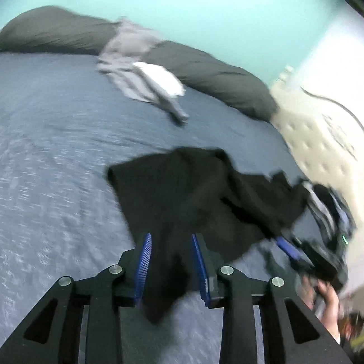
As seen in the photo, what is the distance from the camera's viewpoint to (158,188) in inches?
10.50

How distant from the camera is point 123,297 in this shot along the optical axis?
5.9 centimetres

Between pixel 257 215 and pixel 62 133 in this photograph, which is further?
pixel 257 215

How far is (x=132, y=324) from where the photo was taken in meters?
0.14

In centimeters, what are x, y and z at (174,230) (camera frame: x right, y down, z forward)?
(-1.1, 6.9, 23.8)

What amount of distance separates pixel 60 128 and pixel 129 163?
161 mm

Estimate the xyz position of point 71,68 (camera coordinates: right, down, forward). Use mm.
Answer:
(-377, -412, 413)

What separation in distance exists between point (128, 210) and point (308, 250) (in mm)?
377

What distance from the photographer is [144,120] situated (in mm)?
407

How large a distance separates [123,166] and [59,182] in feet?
0.34

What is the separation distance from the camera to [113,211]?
8.84 inches

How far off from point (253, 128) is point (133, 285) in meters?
1.00

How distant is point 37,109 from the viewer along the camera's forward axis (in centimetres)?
24.7

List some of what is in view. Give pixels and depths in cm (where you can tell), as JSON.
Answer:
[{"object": "white cloth", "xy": [162, 77], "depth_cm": 58.3}, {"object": "black garment", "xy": [187, 190], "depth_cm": 27.9}, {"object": "blue-grey bed cover", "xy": [30, 168], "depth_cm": 17.9}, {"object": "beige padded headboard", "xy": [319, 140]}, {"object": "grey garment", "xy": [128, 61], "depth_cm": 56.8}, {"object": "rolled dark duvet", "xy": [58, 31]}]

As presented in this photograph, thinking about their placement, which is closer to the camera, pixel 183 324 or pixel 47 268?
pixel 47 268

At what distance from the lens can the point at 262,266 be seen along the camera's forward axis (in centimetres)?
30.9

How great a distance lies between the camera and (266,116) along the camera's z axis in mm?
1050

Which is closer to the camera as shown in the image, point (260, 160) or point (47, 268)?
point (47, 268)
